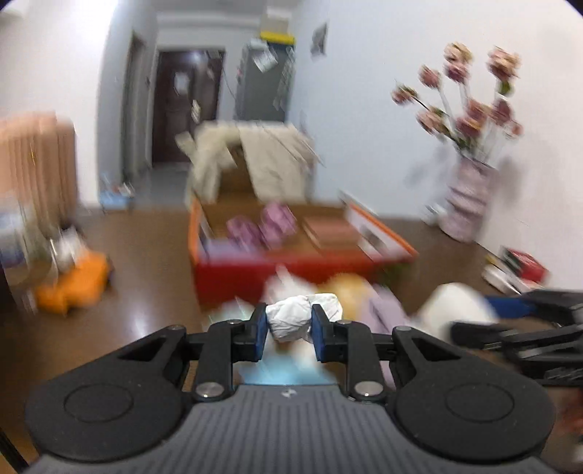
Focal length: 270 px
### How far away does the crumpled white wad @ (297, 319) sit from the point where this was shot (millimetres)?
Maybe 138 millimetres.

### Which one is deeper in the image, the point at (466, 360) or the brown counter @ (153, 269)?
the brown counter @ (153, 269)

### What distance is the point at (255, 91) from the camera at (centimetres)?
Approximately 262.6 centimetres.

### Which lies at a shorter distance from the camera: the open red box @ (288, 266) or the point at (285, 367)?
The point at (285, 367) sits closer.

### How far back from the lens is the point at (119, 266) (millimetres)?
Depth: 376 millimetres.

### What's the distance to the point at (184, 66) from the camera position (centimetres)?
352.3 centimetres.

